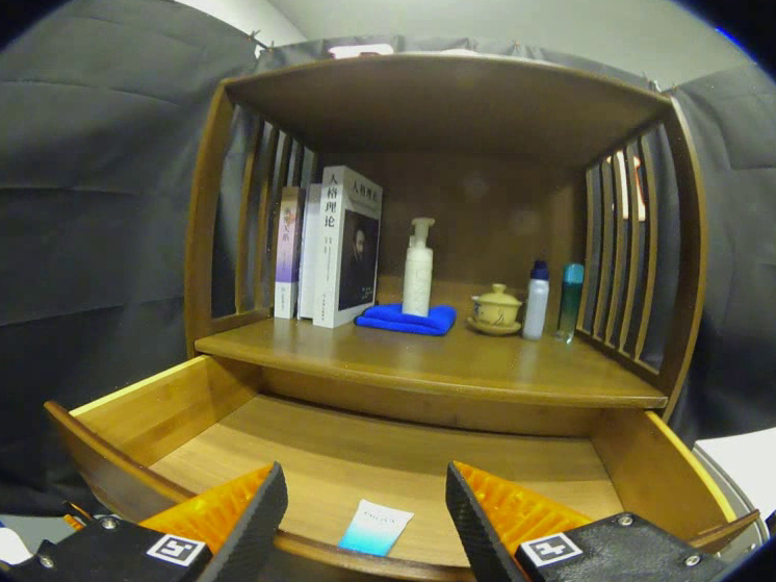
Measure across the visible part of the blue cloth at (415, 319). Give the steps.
Actual size ≈ 14.4 cm
Opposite edges: (359, 317), (454, 321)
Size in pixels = √((454 − 359)² + (321 − 317)²) = 95 px
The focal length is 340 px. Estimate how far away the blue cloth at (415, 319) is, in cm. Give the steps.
Depth = focal length × actual size / size in pixels = 340 × 14.4 / 95 = 51.5 cm
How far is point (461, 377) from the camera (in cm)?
30.8
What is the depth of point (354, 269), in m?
0.531
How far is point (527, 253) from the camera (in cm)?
57.7
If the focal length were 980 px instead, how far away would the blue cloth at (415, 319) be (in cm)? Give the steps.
Depth = focal length × actual size / size in pixels = 980 × 14.4 / 95 = 148.5 cm
